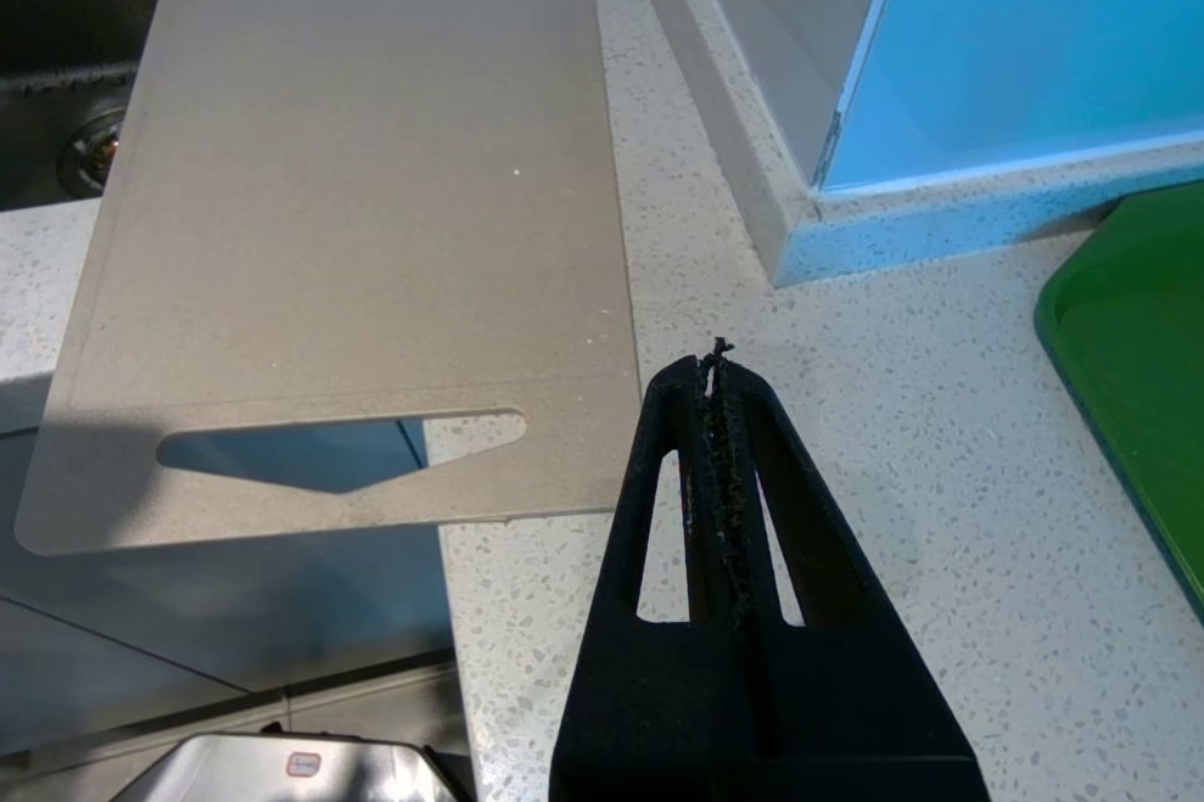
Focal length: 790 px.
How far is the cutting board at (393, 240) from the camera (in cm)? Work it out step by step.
Physical span ≈ 24.2 cm
Opposite edges: (84, 265), (620, 222)
Apparent span = sqrt((620 - 84)^2 + (265 - 222)^2) = 538 px
Distance from the camera = focal length * physical span / apparent span = 790 * 24.2 / 538 = 35.5 cm
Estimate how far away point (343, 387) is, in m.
0.33
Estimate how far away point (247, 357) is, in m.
0.33
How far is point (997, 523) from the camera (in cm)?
31.4
